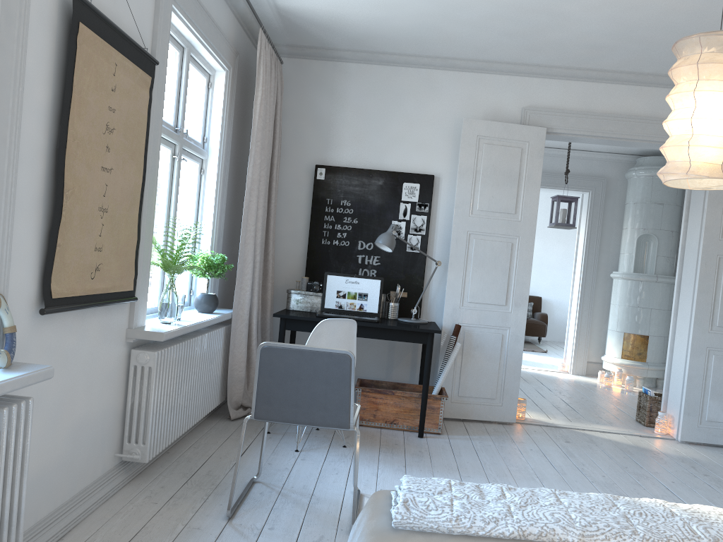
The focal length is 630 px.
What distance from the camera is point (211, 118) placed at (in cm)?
418

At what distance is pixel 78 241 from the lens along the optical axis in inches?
93.5

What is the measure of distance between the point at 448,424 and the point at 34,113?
11.9 ft

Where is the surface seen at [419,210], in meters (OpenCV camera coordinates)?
(0.46, -0.57, 4.95)

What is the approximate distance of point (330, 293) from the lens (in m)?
4.68

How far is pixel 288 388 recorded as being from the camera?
272cm

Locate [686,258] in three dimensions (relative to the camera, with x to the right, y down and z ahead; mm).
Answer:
(2641, -194, 5086)

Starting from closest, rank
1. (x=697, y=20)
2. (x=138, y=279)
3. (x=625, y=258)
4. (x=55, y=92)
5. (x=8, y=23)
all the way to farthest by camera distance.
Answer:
1. (x=8, y=23)
2. (x=55, y=92)
3. (x=138, y=279)
4. (x=697, y=20)
5. (x=625, y=258)

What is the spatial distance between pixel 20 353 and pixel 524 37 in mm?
3699

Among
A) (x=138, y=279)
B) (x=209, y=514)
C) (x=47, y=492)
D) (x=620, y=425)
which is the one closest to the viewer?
(x=47, y=492)

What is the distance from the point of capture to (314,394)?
2.72m

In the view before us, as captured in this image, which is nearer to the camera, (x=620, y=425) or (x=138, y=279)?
(x=138, y=279)

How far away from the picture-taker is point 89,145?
7.80 feet

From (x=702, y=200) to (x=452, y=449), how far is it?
2.83m

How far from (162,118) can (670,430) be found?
4488mm

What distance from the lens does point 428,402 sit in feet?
14.6

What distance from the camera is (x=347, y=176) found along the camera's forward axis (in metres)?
4.98

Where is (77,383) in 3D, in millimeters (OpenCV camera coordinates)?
(-1157, 412, 2549)

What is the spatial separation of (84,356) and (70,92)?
3.46 feet

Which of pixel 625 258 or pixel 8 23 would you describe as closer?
pixel 8 23

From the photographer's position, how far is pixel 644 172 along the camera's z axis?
24.1 feet

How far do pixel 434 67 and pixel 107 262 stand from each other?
3.27 m
